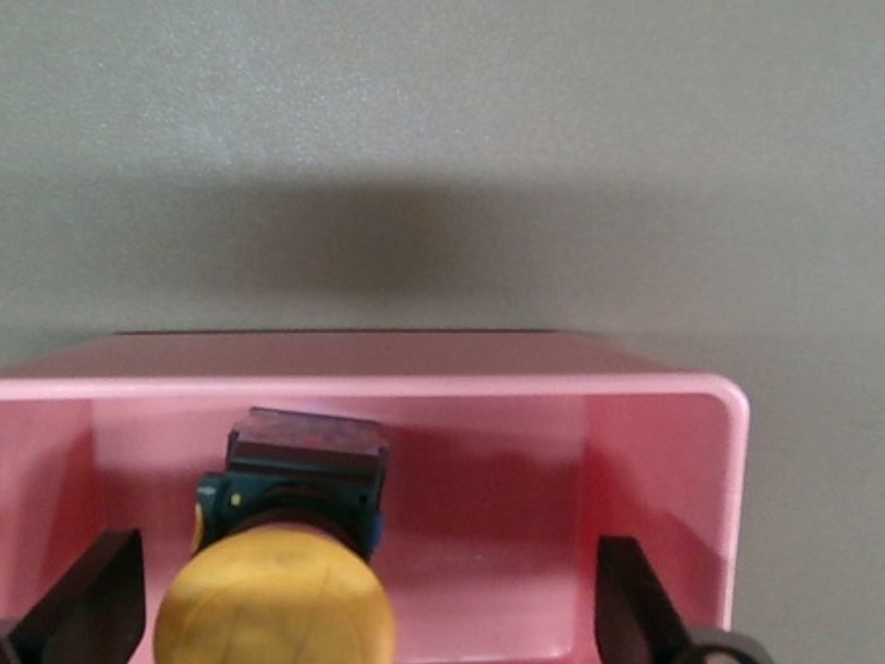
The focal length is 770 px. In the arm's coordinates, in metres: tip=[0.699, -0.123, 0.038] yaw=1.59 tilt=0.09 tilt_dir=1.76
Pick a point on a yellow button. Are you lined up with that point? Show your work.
Yellow button: pixel (274, 645)
Where the gripper would land: (376, 555)
Gap right in the picture ~ -0.017 m
Gap up in the picture ~ 0.004 m
Picture right, in the arm's axes = (cos(yaw), sin(yaw)) = (cos(1.59), sin(1.59)) = (-0.019, 1.000)
Picture up, in the arm's axes = (-sin(yaw), cos(yaw)) = (-1.000, -0.019)
Move = gap right * picture right + gap up * picture up = -0.017 * (-0.019, 1.000) + 0.004 * (-1.000, -0.019) = (-0.004, -0.017) m
Goal = tip + move = (0.699, -0.123) + (-0.004, -0.017) = (0.695, -0.140) m
Length of the move = sqrt((-0.004)**2 + (-0.017)**2) = 0.017 m
Lined up (within 0.02 m)? 0.017 < 0.02, so yes
